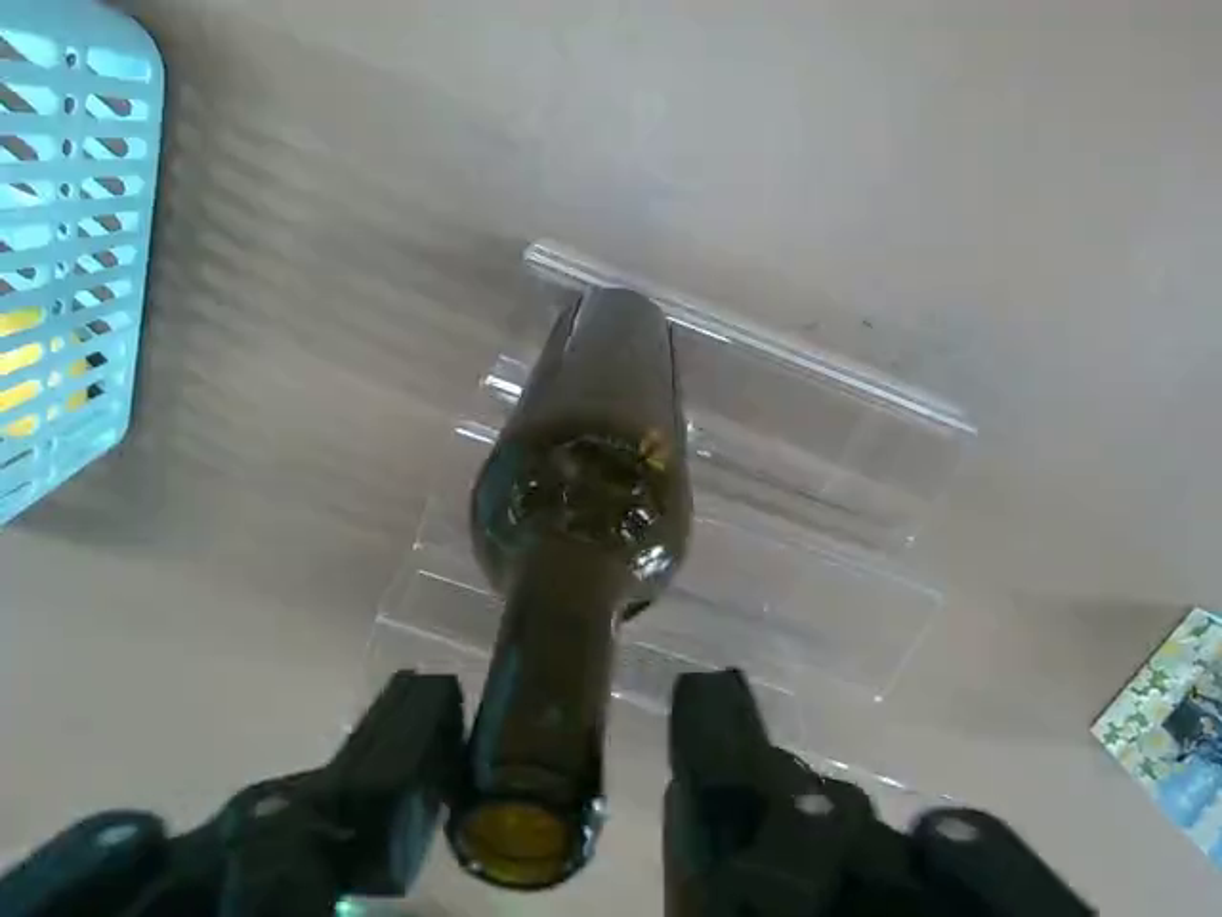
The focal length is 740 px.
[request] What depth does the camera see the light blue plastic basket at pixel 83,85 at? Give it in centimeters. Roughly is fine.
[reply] 33
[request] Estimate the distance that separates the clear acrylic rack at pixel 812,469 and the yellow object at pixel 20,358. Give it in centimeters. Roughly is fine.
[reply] 43
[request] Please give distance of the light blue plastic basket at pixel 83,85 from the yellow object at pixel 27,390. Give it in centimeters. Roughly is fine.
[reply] 15
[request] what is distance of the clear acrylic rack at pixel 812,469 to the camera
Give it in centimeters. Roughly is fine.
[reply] 48
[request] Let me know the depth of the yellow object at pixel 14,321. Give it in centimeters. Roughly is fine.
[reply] 33
